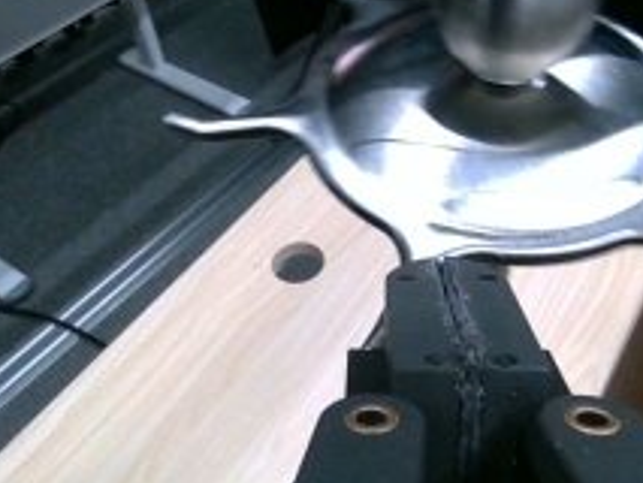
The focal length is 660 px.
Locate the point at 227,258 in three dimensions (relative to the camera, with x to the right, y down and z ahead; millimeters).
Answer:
(-88, 16, 642)

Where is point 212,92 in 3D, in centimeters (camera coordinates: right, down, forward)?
(-30.3, -42.3, 192.0)

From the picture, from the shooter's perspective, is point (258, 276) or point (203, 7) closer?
point (258, 276)

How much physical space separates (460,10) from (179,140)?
179.4cm

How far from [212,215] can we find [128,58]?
2.397 feet

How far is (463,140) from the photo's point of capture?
14.1 cm

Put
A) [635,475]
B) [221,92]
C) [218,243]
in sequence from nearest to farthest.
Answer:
[635,475], [218,243], [221,92]

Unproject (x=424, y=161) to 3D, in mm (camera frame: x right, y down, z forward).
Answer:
(22, -17, 141)

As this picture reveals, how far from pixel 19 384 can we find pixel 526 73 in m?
1.460

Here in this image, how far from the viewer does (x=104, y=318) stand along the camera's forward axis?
1471mm

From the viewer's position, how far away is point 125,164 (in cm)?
180.4

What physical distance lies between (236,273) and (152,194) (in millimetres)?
1149

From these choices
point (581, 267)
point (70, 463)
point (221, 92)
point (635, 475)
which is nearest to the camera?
point (635, 475)

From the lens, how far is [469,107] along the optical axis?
142 mm

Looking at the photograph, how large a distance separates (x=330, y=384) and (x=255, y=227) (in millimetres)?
196

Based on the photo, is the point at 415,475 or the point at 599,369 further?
the point at 599,369

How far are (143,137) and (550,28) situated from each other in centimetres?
184.8

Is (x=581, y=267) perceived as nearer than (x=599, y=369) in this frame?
No

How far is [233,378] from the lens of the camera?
552 mm

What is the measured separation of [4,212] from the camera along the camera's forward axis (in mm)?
1727

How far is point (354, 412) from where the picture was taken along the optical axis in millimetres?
71

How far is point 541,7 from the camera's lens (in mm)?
110

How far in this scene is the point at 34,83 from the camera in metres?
2.087
